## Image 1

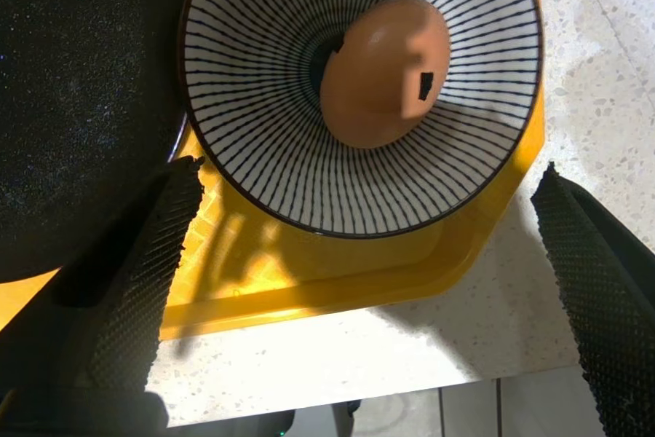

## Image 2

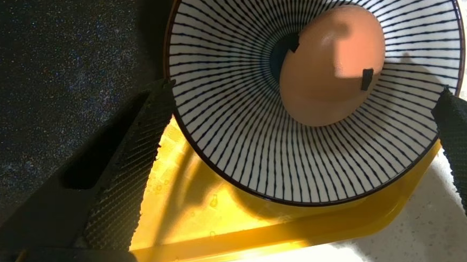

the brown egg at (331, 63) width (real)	0.037 meters
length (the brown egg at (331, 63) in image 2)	0.058 meters
